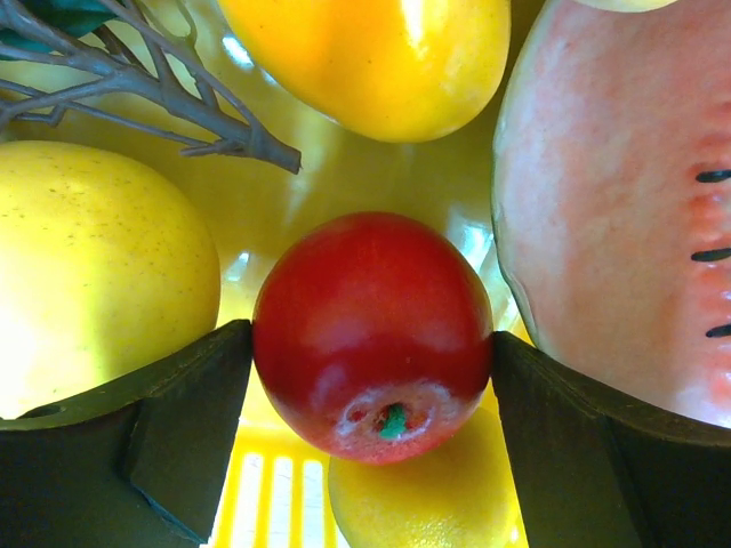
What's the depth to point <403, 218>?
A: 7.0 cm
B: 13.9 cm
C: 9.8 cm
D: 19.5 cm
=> B
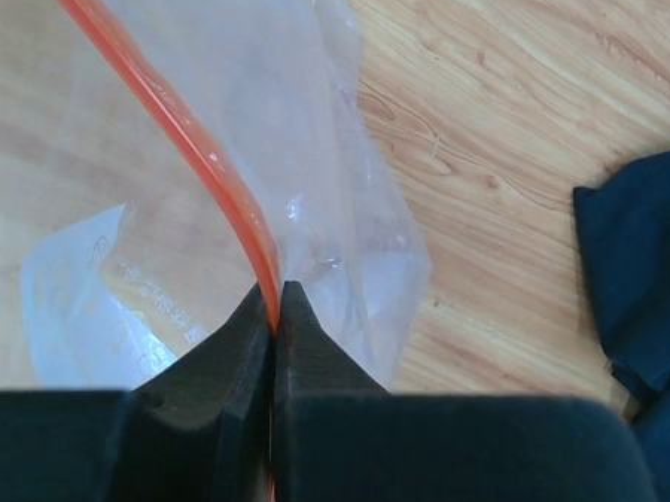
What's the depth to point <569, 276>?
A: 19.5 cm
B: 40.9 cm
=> B
